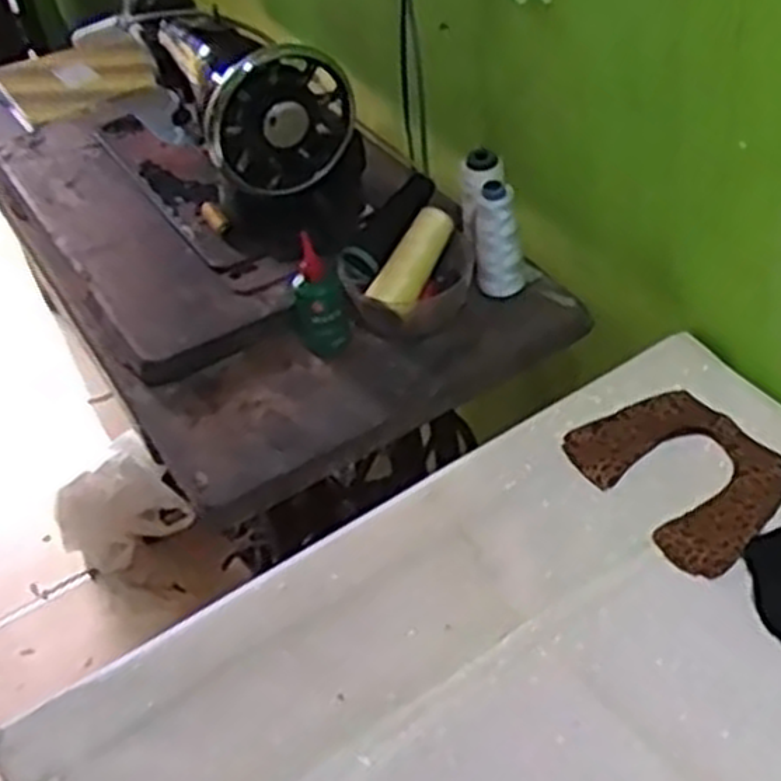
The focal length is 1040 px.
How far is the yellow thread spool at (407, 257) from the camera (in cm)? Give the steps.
Endpoints: (449, 214), (384, 310)
Actual size ≈ 10.7 cm
Size in pixels = sqrt((449 - 384)^2 + (310 - 214)^2) = 116 px
Depth = focal length * actual size / size in pixels = 1040 * 10.7 / 116 = 95.9 cm
